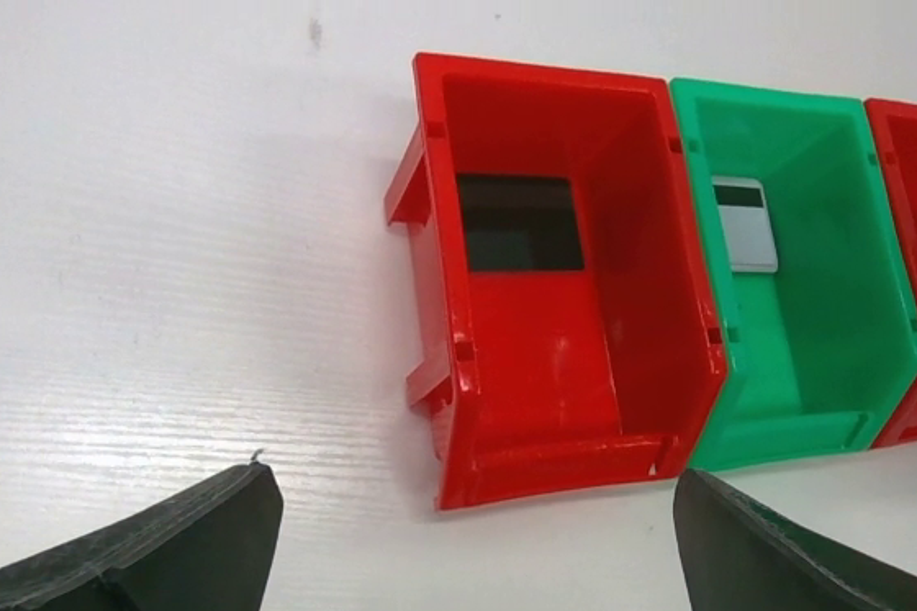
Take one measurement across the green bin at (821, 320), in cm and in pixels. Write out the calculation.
True size ~ 18.1 cm
Opposite edges: (792, 93), (810, 455)
Apparent size = sqrt((810 - 792)**2 + (455 - 93)**2) = 362 px
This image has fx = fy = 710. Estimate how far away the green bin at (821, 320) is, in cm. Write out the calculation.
Distance from the camera = focal length * true size / apparent size = 710 * 18.1 / 362 = 35.5 cm
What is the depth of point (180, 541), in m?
0.105
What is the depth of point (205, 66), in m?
0.329
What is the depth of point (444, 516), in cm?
32.4
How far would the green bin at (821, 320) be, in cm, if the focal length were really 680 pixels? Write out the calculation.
Distance from the camera = focal length * true size / apparent size = 680 * 18.1 / 362 = 34.0 cm
